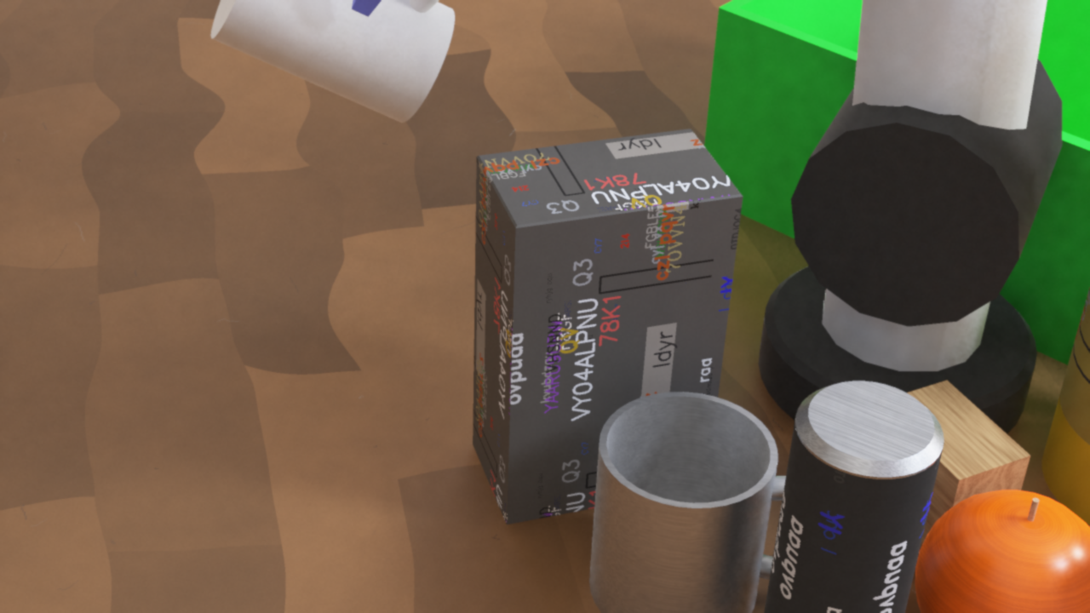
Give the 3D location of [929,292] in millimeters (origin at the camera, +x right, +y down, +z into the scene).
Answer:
(170, -6, 727)

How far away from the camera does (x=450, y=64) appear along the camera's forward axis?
1.09 metres

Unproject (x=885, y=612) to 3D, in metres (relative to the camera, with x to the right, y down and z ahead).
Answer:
(0.127, 0.114, 0.612)

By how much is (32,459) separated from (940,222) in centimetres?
42.3

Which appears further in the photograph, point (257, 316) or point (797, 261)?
point (797, 261)

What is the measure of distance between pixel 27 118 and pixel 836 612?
631 millimetres

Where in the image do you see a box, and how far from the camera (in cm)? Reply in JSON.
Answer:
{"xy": [592, 301], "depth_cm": 67.2}

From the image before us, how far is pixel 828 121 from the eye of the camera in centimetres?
88.0

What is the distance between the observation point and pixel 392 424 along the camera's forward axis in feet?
2.58

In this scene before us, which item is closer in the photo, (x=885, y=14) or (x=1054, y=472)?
(x=885, y=14)

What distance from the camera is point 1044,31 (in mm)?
986

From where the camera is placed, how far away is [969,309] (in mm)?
723

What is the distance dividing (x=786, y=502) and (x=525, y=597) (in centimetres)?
14.1

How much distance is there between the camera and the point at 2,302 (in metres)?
0.85

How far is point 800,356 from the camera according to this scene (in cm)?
78.3

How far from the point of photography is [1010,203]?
68.8 cm

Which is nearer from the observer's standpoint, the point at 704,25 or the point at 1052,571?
the point at 1052,571

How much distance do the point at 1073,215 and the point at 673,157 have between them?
0.778ft
